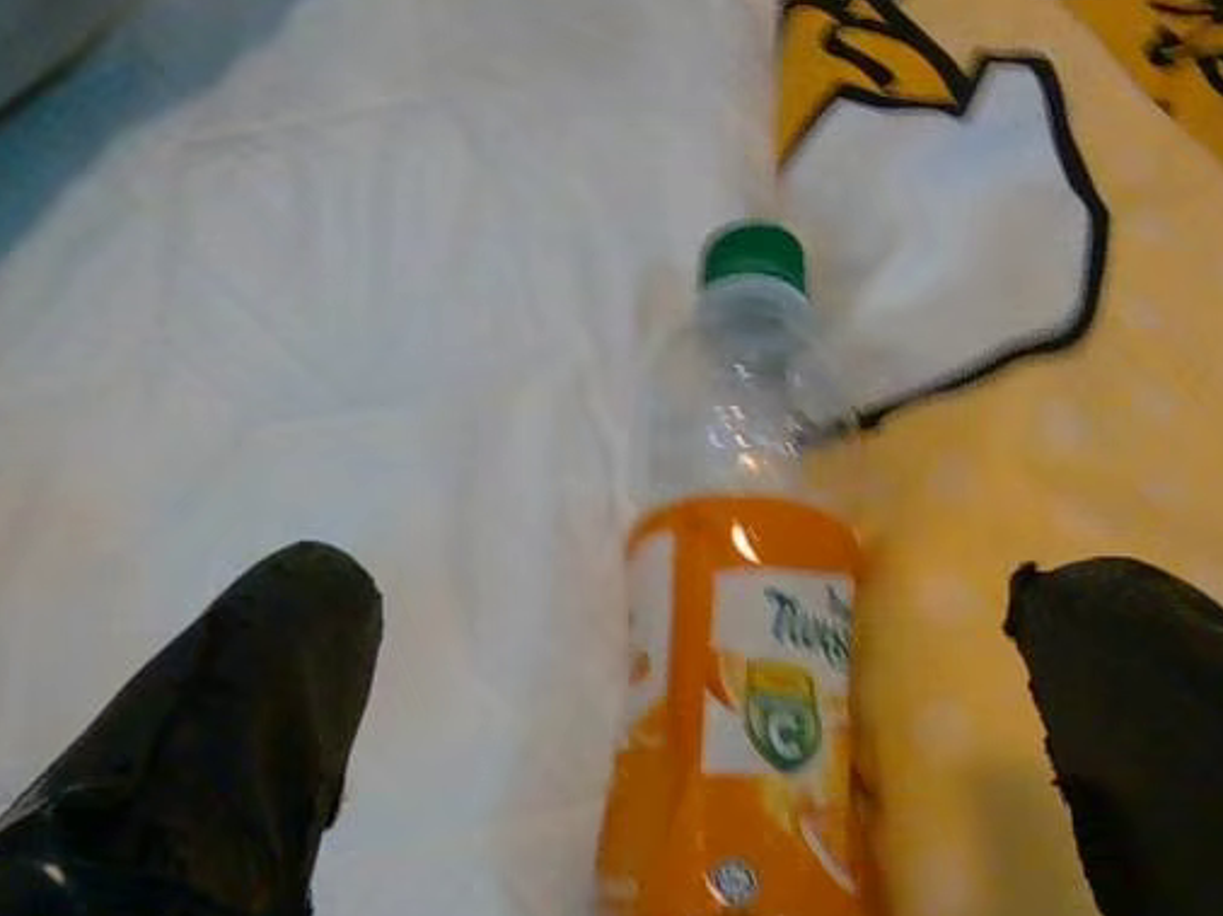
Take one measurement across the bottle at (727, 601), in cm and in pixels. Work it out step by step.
Actual size ≈ 4.4 cm
Edge pixels: (630, 605), (852, 597)
Apparent size = √((852 - 630)² + (605 - 597)²) = 222 px
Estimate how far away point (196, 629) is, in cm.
7.8
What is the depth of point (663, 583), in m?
0.198
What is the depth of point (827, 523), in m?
0.202
